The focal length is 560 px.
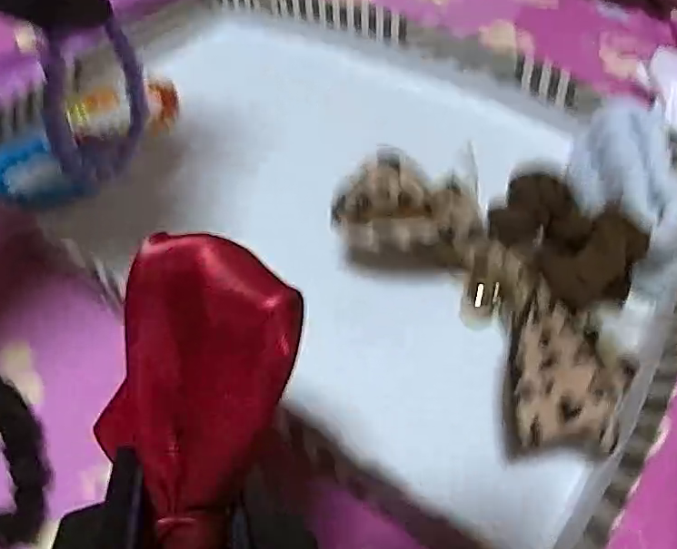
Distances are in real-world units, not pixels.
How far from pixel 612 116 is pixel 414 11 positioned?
0.22 metres

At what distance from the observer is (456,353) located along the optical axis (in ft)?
0.66

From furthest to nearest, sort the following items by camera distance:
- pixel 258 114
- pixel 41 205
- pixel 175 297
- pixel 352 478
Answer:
pixel 258 114 > pixel 41 205 > pixel 352 478 > pixel 175 297

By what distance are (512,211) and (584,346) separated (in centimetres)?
5.9

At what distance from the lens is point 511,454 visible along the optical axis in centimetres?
17.5

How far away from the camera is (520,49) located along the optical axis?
1.179ft

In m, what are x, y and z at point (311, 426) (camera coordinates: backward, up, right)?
(-0.143, -0.040, -0.006)

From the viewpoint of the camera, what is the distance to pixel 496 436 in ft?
0.59

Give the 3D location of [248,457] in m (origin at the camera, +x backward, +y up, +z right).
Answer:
(-0.096, -0.033, -0.015)

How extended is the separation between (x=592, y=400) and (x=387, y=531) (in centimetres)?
7.4

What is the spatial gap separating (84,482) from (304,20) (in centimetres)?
30.2

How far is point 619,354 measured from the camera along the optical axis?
173mm

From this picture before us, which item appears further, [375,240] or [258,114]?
[258,114]

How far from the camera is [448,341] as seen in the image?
0.20m

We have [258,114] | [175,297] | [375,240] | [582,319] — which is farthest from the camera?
[258,114]

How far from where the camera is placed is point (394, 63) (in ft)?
1.06

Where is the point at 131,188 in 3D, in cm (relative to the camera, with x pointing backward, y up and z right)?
(-25.8, 4.4, -10.0)

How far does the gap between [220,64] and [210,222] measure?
14.6 centimetres

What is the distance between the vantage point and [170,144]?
280 mm

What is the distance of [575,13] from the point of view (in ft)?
1.36

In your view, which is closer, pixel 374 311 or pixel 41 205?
pixel 374 311

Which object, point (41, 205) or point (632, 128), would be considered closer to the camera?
point (632, 128)
